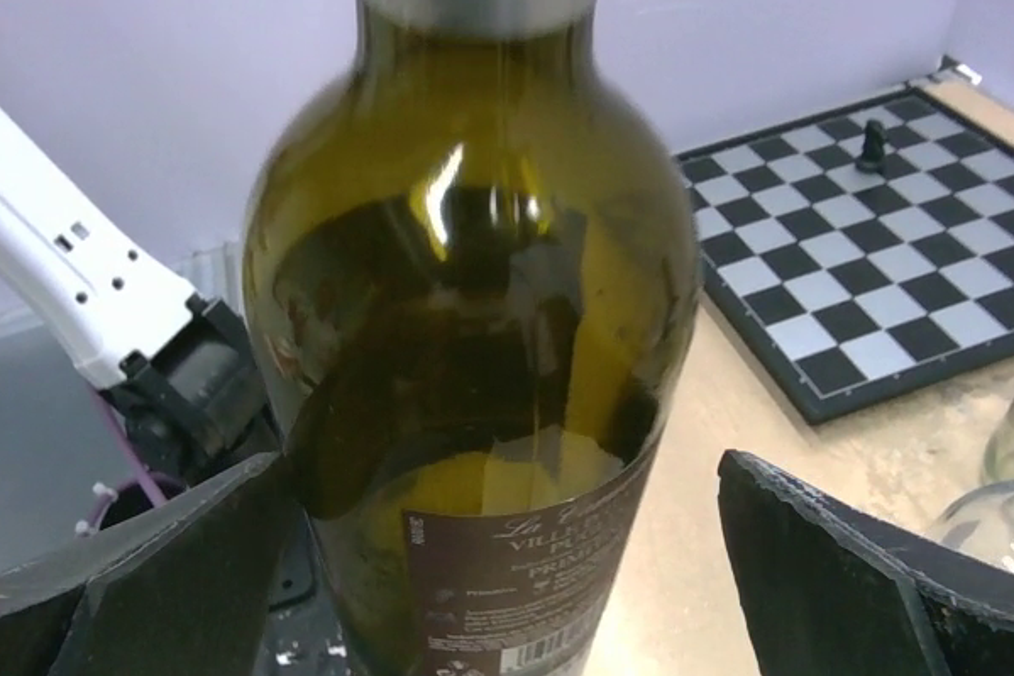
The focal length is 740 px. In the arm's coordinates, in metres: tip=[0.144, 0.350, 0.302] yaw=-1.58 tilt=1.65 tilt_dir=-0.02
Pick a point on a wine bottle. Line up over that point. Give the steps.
Wine bottle: at (473, 275)
Spot straight below the gripper: (500, 509)
Error right in the picture ≈ 0.006 m (measured parallel to the ground, though from here the point appears left of the landing spot)
Error up in the picture ≈ -0.018 m (measured parallel to the ground, though from here the point appears above the landing spot)
Picture right, in the arm's axes = (cos(yaw), sin(yaw)) = (cos(-1.58), sin(-1.58)) = (-0.009, -1.000)
Picture up, in the arm's axes = (-sin(yaw), cos(yaw)) = (1.000, -0.009)
Move = error right × picture right + error up × picture up = 0.006 × (-0.009, -1.000) + (-0.018) × (1.000, -0.009) = (-0.018, -0.006) m
Target = tip + move = (0.144, 0.350) + (-0.018, -0.006) = (0.126, 0.344) m
Length of the move = √((-0.018)² + (-0.006)²) = 0.019 m
Already lined up (within 0.02 m)? 0.019 < 0.02, so yes
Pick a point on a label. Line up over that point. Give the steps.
Label: at (513, 573)
Spot straight below the gripper: (500, 509)
Error right in the picture ≈ 0.004 m
Error up in the picture ≈ -0.025 m
Picture right, in the arm's axes = (cos(yaw), sin(yaw)) = (cos(-1.58), sin(-1.58)) = (-0.009, -1.000)
Picture up, in the arm's axes = (-sin(yaw), cos(yaw)) = (1.000, -0.009)
Move = error right × picture right + error up × picture up = 0.004 × (-0.009, -1.000) + (-0.025) × (1.000, -0.009) = (-0.025, -0.004) m
Target = tip + move = (0.144, 0.350) + (-0.025, -0.004) = (0.119, 0.346) m
Length of the move = √((-0.025)² + (-0.004)²) = 0.025 m
Already lined up (within 0.02 m)? 0.025 ≥ 0.02, so no
